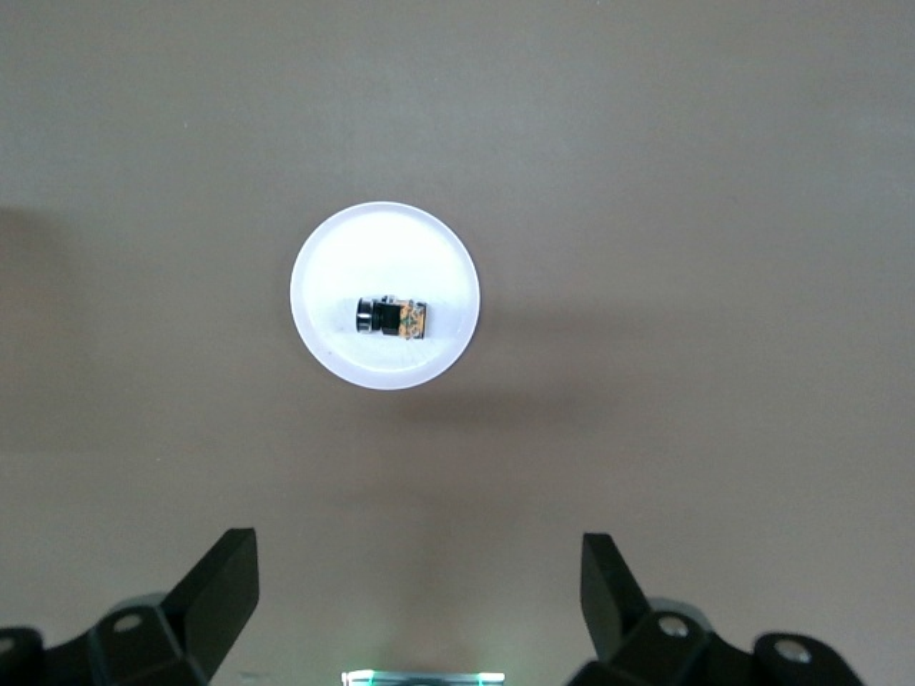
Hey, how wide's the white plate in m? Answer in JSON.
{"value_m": 0.185}
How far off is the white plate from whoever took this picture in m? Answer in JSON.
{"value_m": 0.545}
